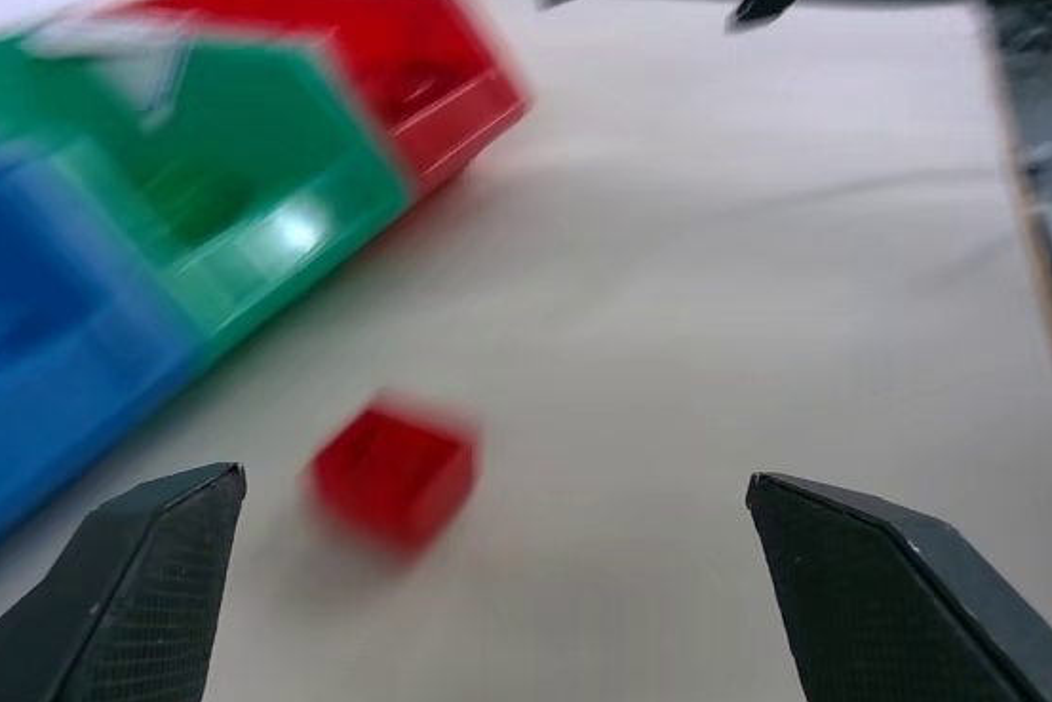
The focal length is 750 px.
The breadth of the red block is about 34 mm.
